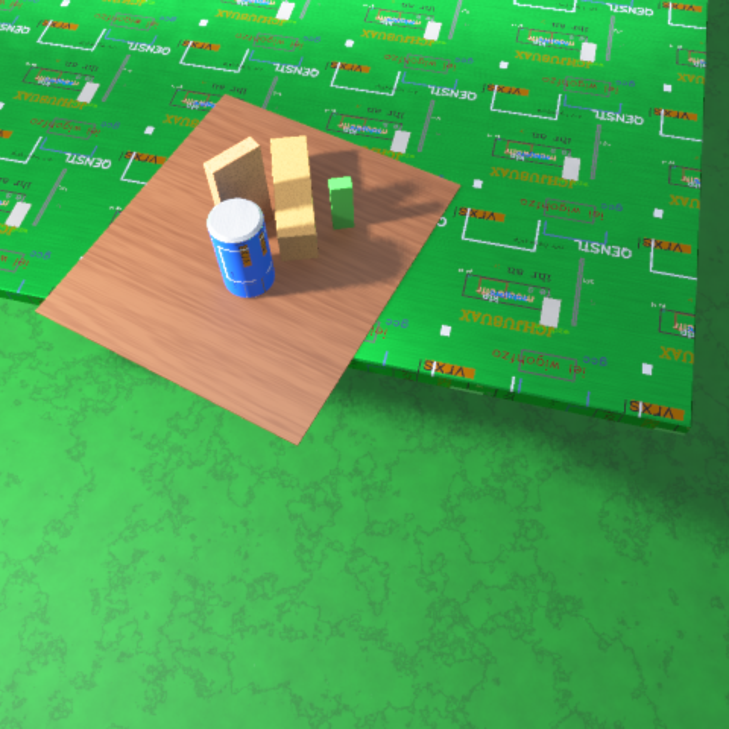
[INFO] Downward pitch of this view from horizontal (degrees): 61 degrees
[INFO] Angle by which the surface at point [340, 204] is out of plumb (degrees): 1 degree
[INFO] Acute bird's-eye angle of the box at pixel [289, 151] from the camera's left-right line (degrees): 84 degrees
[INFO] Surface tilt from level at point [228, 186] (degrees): 90 degrees
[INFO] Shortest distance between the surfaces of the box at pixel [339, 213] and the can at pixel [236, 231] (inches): 4 inches
